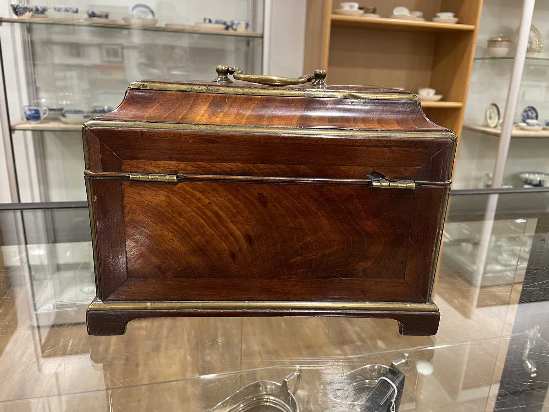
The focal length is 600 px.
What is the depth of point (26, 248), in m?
0.547
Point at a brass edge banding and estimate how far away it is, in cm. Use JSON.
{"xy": [268, 130], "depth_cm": 38.7}
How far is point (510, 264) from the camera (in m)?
0.549
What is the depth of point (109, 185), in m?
0.391
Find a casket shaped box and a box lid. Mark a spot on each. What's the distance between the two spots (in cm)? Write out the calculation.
Casket shaped box: pixel (266, 200), depth ≈ 40.1 cm
Box lid: pixel (268, 130), depth ≈ 38.7 cm
Difference across the image ≈ 4.5 cm
Depth difference = 40.1 − 38.7 = 1.4 cm
Distance = √(difference across the image² + depth difference²) = √(4.5² + 1.4²) = 4.7 cm
